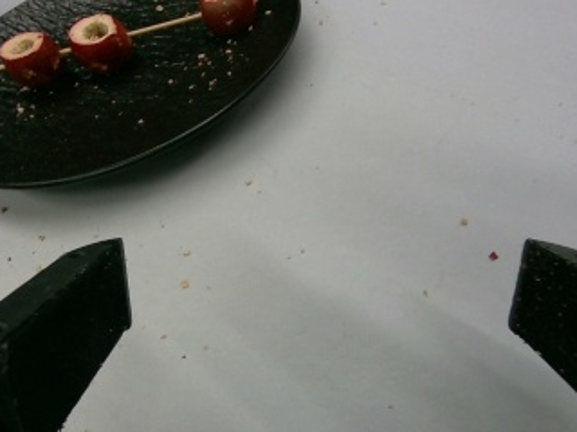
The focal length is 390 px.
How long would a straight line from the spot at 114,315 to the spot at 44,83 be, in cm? About 19.0 cm.
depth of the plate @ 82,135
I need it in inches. About 7.2 in.
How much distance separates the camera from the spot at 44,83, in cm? About 21.4 cm.
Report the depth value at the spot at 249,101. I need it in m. About 0.197 m.
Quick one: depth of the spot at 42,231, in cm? About 17.0 cm.
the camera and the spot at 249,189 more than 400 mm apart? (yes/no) No.
